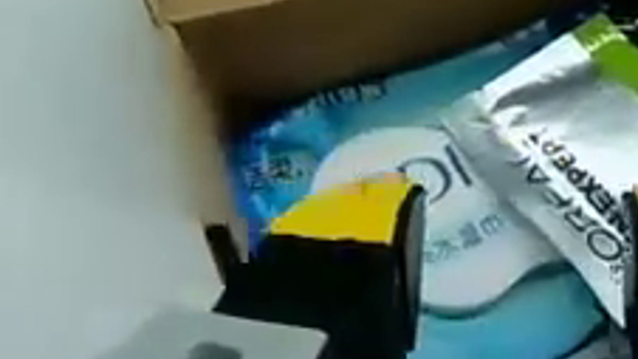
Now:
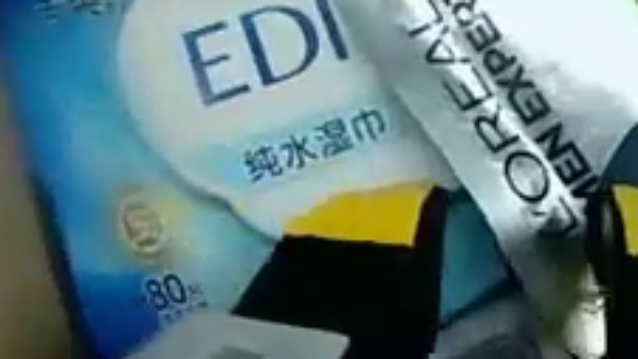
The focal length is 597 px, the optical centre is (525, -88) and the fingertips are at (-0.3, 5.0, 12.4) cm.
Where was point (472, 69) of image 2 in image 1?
[560, 182]
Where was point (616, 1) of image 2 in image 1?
out of view
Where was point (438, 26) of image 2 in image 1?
[534, 158]
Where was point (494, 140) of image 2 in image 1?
[579, 224]
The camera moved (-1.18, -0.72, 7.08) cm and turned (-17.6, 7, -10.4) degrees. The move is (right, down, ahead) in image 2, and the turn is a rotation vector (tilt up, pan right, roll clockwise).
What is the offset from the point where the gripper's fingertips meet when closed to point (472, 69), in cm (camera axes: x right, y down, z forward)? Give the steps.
Match in image 1: (560, 182)
Lens distortion: too large to triangulate
Depth ~ 13.3 cm
Right of the camera = (x - centre x) * depth / focal length = (472 - 525) * 13.3 / 597 = -1.2 cm
Down from the camera = (y - centre y) * depth / focal length = (69 - (-88)) * 13.3 / 597 = 3.5 cm
Offset = (right, down, depth) - fingertips = (-1.2, 3.5, 13.3) - (-0.3, 5.0, 12.4) = (-0.9, -1.5, 0.9) cm
Between the fingers? maybe
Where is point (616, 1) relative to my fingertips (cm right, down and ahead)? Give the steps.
Match in image 1: out of view, so can't triangulate
Depth ~ 14.9 cm
Right of the camera = (x - centre x) * depth / focal length = (616 - 525) * 14.9 / 597 = 2.3 cm
Down from the camera = (y - centre y) * depth / focal length = (1 - (-88)) * 14.9 / 597 = 2.2 cm
Offset = (right, down, depth) - fingertips = (2.3, 2.2, 14.9) - (-0.3, 5.0, 12.4) = (2.6, -2.8, 2.5) cm
Between the fingers? no
